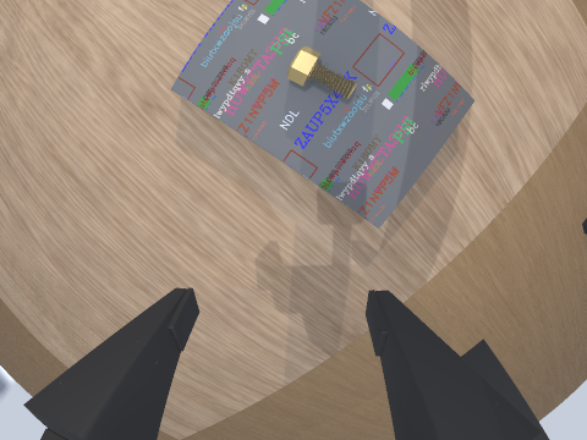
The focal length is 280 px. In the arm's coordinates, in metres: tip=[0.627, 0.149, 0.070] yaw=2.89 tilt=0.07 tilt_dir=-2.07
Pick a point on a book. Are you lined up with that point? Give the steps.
Book: at (317, 121)
Going straight down, the gripper lands at: (292, 189)
Error right in the image: about 0.020 m
Error up in the image: about 0.061 m
Image right, in the arm's axes = (cos(yaw), sin(yaw)) = (cos(2.89), sin(2.89)) = (-0.969, 0.249)
Image up, in the arm's axes = (-sin(yaw), cos(yaw)) = (-0.249, -0.969)
Move = error right * image right + error up * image up = 0.020 * (-0.969, 0.249) + 0.061 * (-0.249, -0.969) = (-0.035, -0.054) m
Target = tip + move = (0.627, 0.149) + (-0.035, -0.054) = (0.592, 0.095) m
Distance to move = sqrt((-0.035)^2 + (-0.054)^2) = 0.064 m
Lined up (within 0.02 m)? 0.064 >= 0.02, so no
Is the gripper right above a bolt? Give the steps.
Bolt: at (310, 67)
Going straight down, the gripper lands at: (292, 189)
Error right in the image: about 0.014 m
Error up in the image: about 0.100 m
Image right, in the arm's axes = (cos(yaw), sin(yaw)) = (cos(2.89), sin(2.89)) = (-0.969, 0.249)
Image up, in the arm's axes = (-sin(yaw), cos(yaw)) = (-0.249, -0.969)
Move = error right * image right + error up * image up = 0.014 * (-0.969, 0.249) + 0.100 * (-0.249, -0.969) = (-0.038, -0.093) m
Target = tip + move = (0.627, 0.149) + (-0.038, -0.093) = (0.589, 0.056) m
Distance to move = sqrt((-0.038)^2 + (-0.093)^2) = 0.100 m
Lined up (within 0.02 m)? 0.100 >= 0.02, so no
